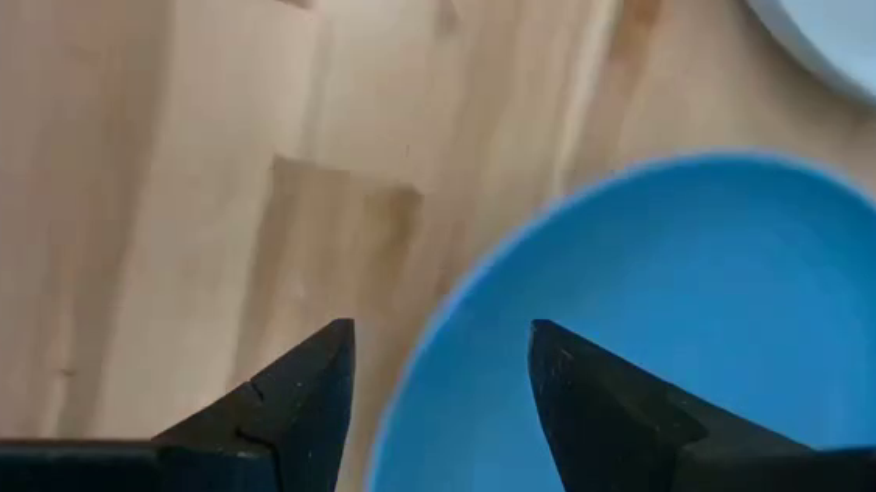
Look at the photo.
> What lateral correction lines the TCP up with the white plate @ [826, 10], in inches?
5.7 in to the right, more or less.
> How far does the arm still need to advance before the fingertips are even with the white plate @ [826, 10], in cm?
Around 10.5 cm to go.
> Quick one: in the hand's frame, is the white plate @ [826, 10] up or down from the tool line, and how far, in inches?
You'd move 3.0 in up.
